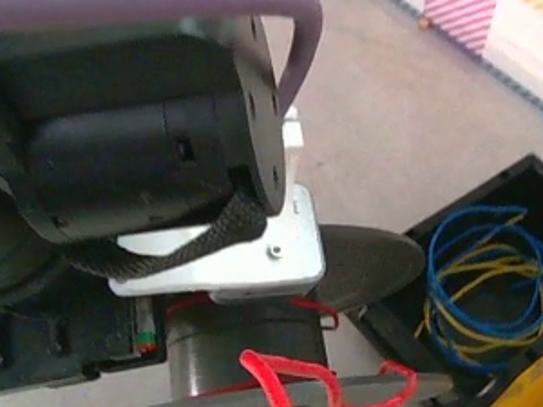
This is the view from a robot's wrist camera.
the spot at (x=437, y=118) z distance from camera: 66.1 cm
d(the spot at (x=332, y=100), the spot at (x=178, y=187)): 53.1 cm
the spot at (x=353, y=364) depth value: 51.8 cm
